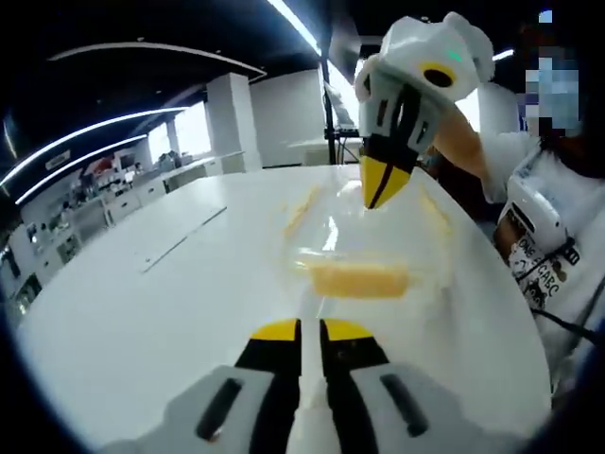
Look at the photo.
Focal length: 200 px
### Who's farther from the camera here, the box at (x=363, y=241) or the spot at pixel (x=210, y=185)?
the spot at pixel (x=210, y=185)

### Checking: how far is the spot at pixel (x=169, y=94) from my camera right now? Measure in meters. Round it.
around 3.13 m

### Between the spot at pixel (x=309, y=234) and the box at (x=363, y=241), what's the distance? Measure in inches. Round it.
around 4 in

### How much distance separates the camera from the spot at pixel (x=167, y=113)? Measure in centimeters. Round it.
around 426 cm

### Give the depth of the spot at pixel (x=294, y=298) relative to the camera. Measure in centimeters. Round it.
around 21 cm

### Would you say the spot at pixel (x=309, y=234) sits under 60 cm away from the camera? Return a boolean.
true

